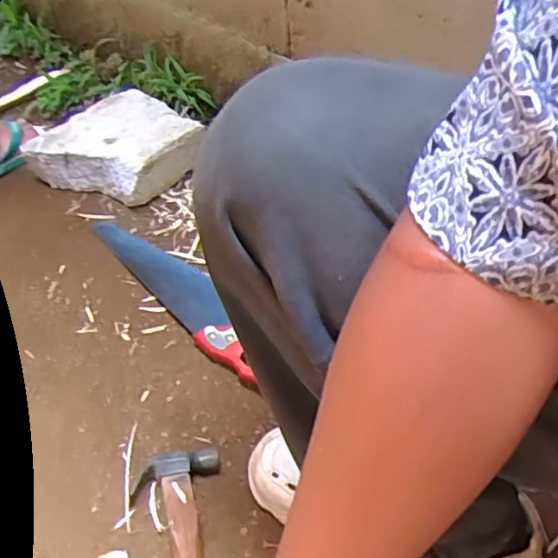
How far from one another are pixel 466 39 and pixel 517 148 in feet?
1.723

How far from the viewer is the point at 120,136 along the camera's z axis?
97.2cm

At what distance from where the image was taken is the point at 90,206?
38.80 inches

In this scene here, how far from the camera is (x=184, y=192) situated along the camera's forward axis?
0.976m

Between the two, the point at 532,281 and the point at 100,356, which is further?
the point at 100,356

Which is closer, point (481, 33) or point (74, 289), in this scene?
point (481, 33)

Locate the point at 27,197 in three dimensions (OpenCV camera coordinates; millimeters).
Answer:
(-440, -143, 1023)

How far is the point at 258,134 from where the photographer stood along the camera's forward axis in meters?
0.267

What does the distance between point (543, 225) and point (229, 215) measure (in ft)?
0.482

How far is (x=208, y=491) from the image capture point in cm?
62.7

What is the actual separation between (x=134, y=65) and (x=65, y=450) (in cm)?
81.5

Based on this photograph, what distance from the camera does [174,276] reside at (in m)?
0.842

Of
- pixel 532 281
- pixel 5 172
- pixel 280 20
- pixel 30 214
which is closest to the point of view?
pixel 532 281

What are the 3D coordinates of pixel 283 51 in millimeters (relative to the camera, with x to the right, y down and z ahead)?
(7, -341, 877)

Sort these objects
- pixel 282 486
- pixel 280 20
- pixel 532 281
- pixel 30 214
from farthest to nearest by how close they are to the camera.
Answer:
pixel 30 214, pixel 280 20, pixel 282 486, pixel 532 281

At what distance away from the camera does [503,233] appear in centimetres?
19.3

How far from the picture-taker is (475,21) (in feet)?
2.035

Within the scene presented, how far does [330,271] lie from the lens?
275 millimetres

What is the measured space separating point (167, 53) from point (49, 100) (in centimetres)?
37.9

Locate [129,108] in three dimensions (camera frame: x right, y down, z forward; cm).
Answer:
(-26.3, -30.1, 103.5)

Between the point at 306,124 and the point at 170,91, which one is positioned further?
the point at 170,91

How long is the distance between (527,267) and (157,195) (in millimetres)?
846

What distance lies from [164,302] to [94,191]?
1.001 ft
